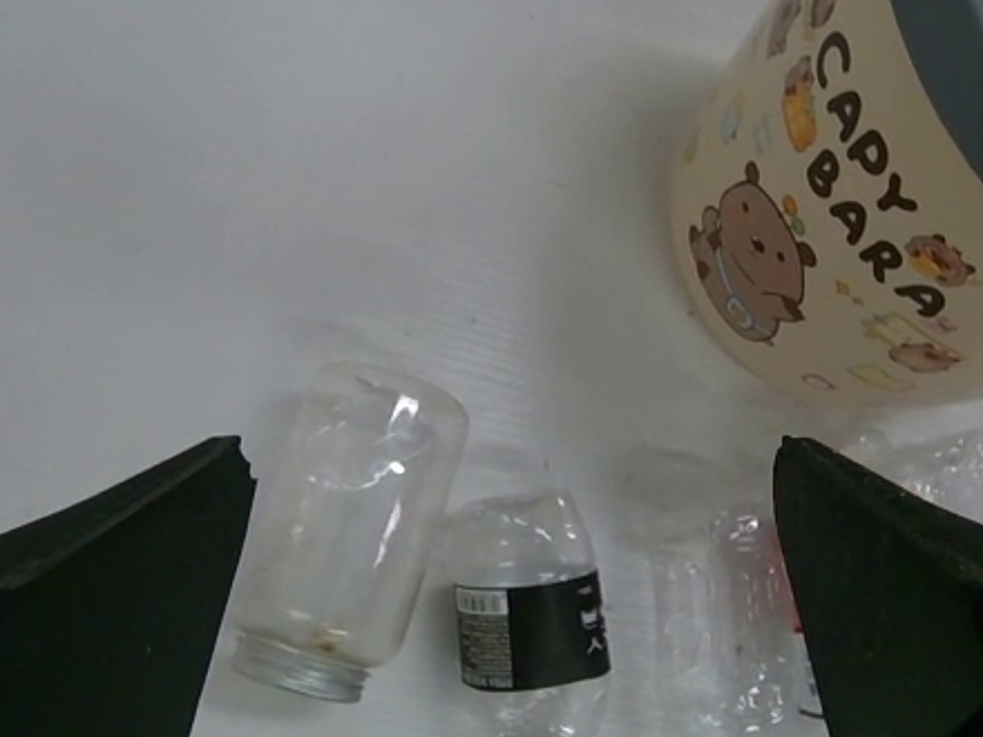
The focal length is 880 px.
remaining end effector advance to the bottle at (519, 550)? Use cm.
8.9 centimetres
